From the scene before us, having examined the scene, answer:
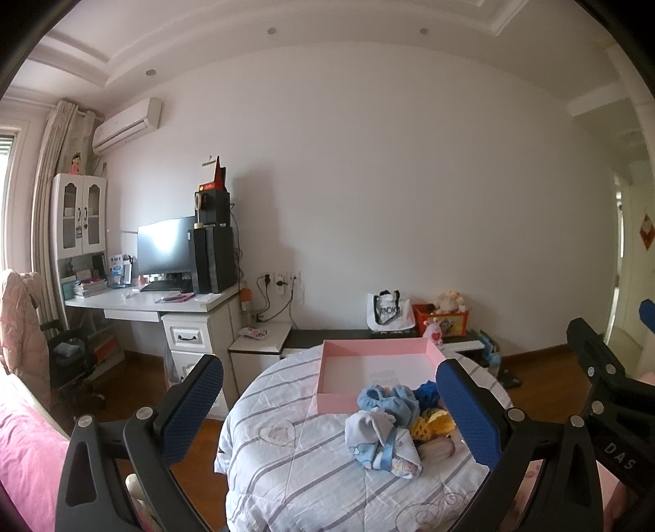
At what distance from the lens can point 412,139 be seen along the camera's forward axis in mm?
1636

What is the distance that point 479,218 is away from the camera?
5.642ft

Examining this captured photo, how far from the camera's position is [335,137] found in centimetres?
166.4

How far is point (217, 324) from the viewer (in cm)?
143.7

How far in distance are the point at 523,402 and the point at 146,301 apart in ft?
8.69

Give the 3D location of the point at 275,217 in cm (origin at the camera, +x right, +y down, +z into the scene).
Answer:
(-40.4, -52.0, 179.2)

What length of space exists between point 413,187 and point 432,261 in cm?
55.6

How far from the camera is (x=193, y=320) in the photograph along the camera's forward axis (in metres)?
1.33

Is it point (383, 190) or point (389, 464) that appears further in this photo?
point (383, 190)

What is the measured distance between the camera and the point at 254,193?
5.794 ft

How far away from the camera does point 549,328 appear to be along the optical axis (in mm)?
1861

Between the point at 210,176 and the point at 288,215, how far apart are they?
0.72 m

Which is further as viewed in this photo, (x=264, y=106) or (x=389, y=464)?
(x=264, y=106)

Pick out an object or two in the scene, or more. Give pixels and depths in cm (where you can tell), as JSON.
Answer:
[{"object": "empty pink tray", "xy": [381, 368]}, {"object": "striped tabletop", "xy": [287, 471], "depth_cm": 31.8}, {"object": "monitor", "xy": [166, 244], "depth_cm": 178.4}]

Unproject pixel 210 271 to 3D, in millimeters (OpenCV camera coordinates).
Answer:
(-761, -115, 1506)

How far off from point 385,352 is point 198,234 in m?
1.36

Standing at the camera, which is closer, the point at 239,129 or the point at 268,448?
the point at 268,448

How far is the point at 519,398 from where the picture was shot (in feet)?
4.44
